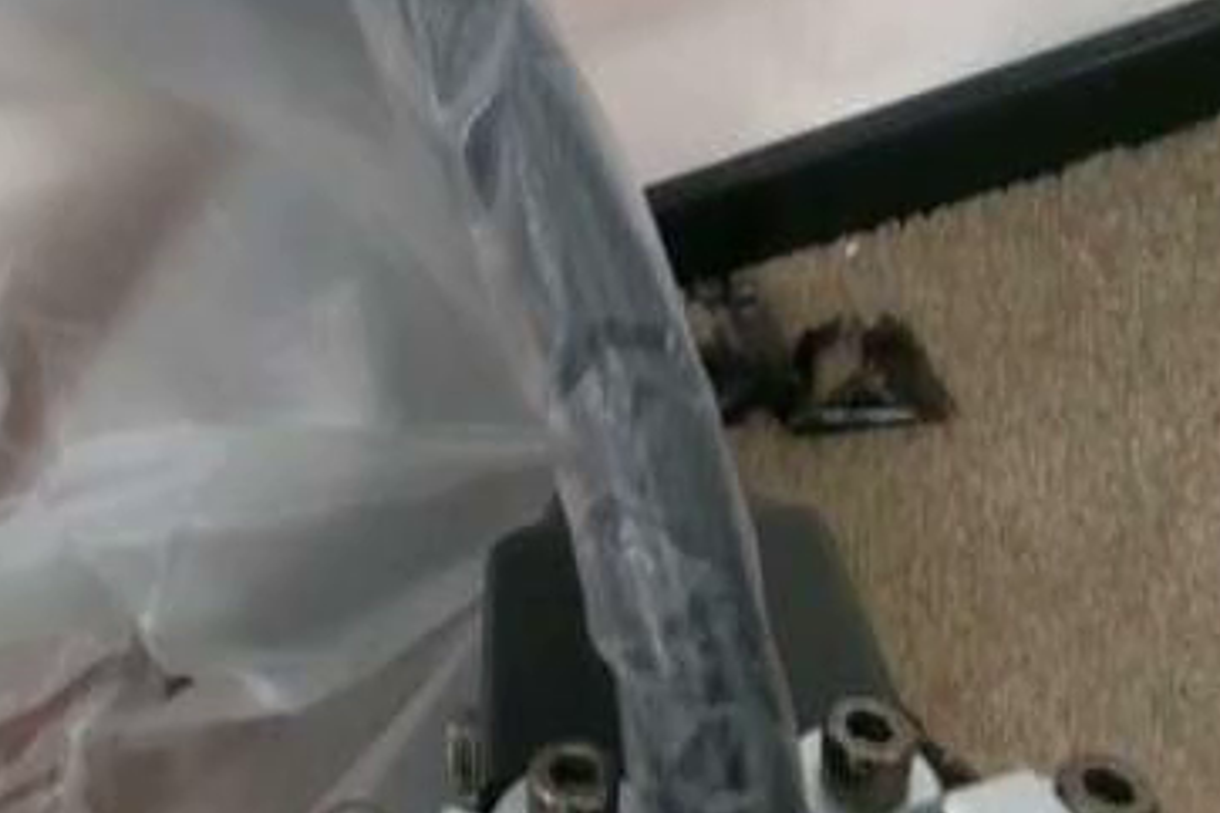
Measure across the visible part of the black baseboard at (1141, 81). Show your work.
Real size ≈ 4.3 cm
Edge pixels: (1123, 27), (1159, 133)
Size in the image = √((1159 - 1123)² + (133 - 27)²) = 112 px
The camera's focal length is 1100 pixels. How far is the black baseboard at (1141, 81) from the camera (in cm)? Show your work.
Depth = focal length · real size / size in the image = 1100 · 4.3 / 112 = 42.2 cm
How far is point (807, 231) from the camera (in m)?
0.478
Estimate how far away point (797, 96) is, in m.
0.440
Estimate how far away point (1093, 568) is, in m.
0.402
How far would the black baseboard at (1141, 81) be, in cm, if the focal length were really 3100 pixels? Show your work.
Depth = focal length · real size / size in the image = 3100 · 4.3 / 112 = 119.0 cm
